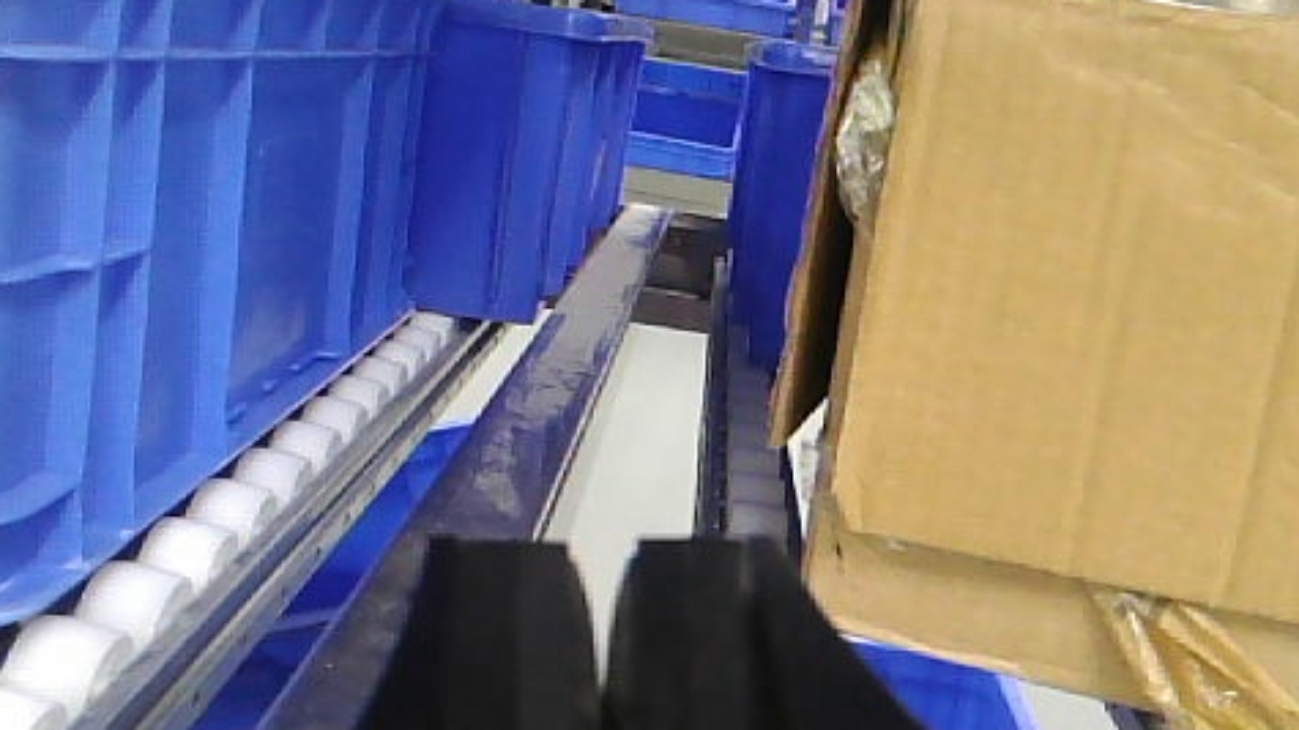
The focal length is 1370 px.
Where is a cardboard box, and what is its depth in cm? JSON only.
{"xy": [1147, 345], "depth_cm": 36.6}
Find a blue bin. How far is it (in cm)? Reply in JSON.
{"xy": [56, 206], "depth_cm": 32.0}
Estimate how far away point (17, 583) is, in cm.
32.7
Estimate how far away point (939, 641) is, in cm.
39.5
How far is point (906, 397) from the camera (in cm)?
38.0
